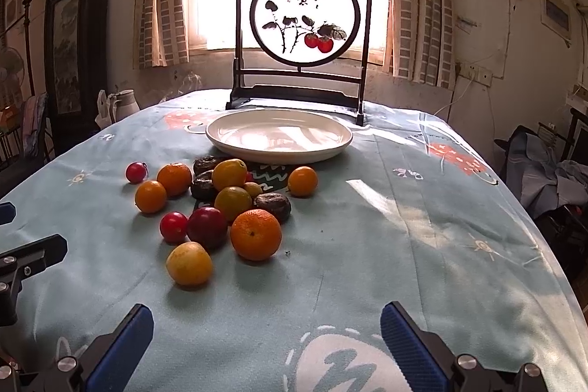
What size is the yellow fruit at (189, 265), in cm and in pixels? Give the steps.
True size ≈ 3.8 cm
Endpoints: (176, 246), (202, 285)
Size in pixels = sqrt((202 - 176)^2 + (285 - 246)^2) = 47 px
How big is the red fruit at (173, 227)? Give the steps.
True size ≈ 3.3 cm
Endpoints: (171, 244), (175, 211)
Size in pixels = sqrt((175 - 171)^2 + (244 - 211)^2) = 33 px
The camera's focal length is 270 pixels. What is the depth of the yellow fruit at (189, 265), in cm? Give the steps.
Depth = focal length * true size / size in pixels = 270 * 3.8 / 47 = 21.8 cm
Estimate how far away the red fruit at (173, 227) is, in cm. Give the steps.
Depth = focal length * true size / size in pixels = 270 * 3.3 / 33 = 27.0 cm
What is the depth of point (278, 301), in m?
0.20
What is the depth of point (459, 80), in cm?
93.4
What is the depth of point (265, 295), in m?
0.21
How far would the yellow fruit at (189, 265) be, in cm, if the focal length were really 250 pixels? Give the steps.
Depth = focal length * true size / size in pixels = 250 * 3.8 / 47 = 20.2 cm
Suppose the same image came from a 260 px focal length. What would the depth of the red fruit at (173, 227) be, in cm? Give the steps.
Depth = focal length * true size / size in pixels = 260 * 3.3 / 33 = 26.0 cm
